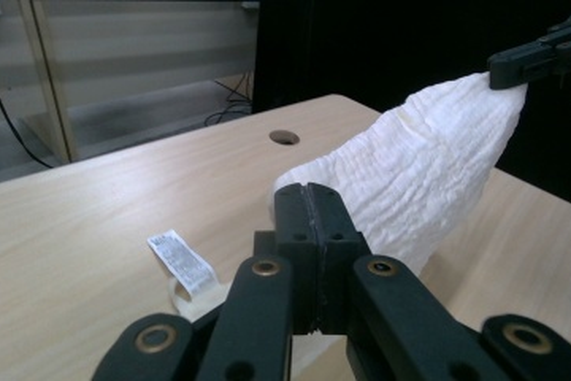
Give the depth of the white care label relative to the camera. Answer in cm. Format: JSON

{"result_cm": 32.3}

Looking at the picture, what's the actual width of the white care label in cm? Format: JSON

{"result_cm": 2.7}

